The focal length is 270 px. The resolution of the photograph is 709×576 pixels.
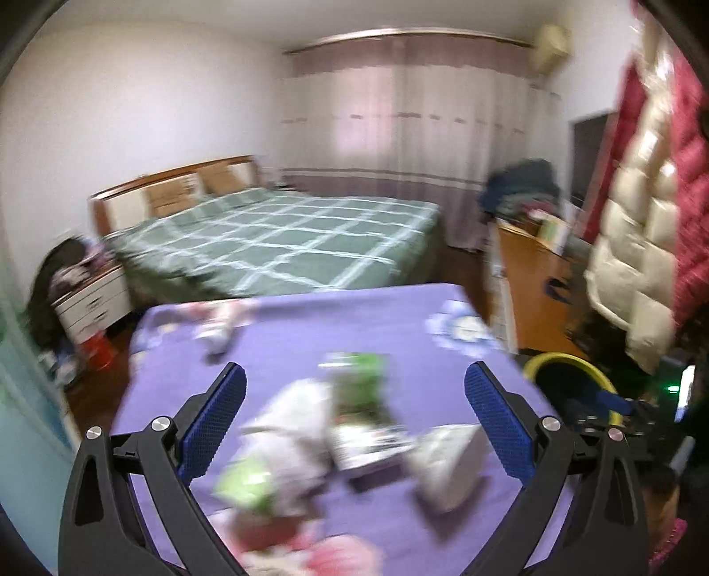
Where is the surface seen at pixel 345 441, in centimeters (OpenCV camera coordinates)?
(-0.6, 15.1, 24.7)

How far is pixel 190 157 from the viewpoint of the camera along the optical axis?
205.6 cm

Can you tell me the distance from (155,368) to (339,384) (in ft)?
1.066

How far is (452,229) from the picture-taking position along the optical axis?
109.76 inches

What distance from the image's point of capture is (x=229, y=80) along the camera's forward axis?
2.082 meters

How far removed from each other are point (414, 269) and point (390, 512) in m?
1.209

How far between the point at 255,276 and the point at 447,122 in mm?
2589

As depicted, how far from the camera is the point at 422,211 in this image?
1904 millimetres

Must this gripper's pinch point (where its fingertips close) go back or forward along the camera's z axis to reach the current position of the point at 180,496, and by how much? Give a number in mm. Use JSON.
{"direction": "back", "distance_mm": 92}

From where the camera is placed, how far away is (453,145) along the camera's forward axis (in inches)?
95.97

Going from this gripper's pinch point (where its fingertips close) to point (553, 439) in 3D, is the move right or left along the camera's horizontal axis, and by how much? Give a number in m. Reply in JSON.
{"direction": "right", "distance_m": 0.059}

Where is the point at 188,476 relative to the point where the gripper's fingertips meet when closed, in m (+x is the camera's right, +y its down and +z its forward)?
(-0.047, 0.019, -0.075)

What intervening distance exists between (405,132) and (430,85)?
650 mm

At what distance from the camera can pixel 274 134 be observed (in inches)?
117.52

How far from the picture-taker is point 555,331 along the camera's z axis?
69.5 centimetres

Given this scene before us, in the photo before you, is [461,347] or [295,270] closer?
[461,347]

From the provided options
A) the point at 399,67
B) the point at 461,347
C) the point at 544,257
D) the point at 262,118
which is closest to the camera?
the point at 461,347

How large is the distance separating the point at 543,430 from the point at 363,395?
22.0 cm

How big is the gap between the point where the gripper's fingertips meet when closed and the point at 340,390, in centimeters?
14.4

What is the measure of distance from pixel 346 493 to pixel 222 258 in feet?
3.918

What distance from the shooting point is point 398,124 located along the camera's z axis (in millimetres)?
2568

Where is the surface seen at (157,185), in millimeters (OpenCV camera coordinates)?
(-1639, -894, 1733)

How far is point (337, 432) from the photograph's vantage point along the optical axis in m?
0.257

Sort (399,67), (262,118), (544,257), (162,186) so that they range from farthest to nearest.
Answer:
(262,118), (399,67), (162,186), (544,257)

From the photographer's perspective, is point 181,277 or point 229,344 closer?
point 229,344

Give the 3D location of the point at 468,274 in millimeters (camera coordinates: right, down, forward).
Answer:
(1081, -168, 2372)

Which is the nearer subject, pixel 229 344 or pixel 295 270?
pixel 229 344
